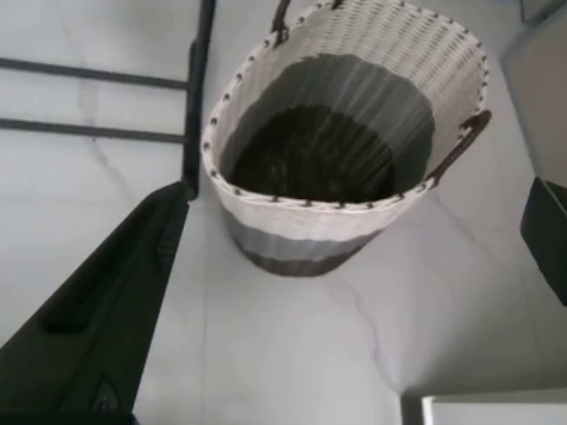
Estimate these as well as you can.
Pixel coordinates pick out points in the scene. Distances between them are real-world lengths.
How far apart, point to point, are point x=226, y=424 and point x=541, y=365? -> 757 millimeters
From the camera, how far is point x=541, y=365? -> 1060 millimeters
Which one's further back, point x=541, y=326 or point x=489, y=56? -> Point x=489, y=56
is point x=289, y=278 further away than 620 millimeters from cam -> Yes
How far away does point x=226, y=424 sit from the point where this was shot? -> 853 millimeters
